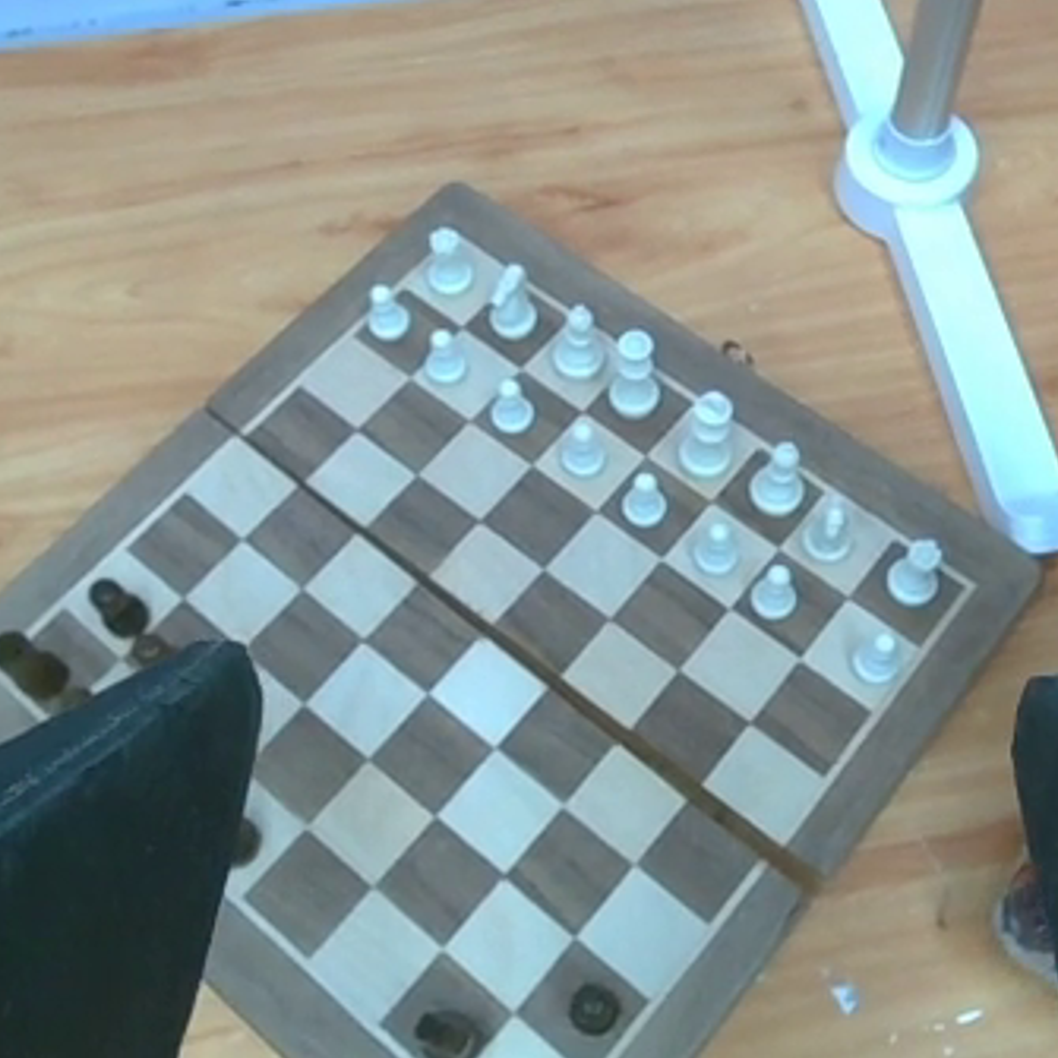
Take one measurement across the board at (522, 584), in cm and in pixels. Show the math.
Physical size ≈ 28.7 cm
Edge pixels: (216, 983), (707, 345)
Size in pixels = √((707 − 216)² + (983 − 345)²) = 805 px
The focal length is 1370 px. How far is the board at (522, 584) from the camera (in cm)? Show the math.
Depth = focal length × physical size / size in pixels = 1370 × 28.7 / 805 = 48.8 cm
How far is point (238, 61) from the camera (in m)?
0.631
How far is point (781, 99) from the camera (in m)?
0.624
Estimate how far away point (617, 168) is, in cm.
60.4
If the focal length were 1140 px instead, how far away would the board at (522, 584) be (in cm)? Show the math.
Depth = focal length × physical size / size in pixels = 1140 × 28.7 / 805 = 40.6 cm
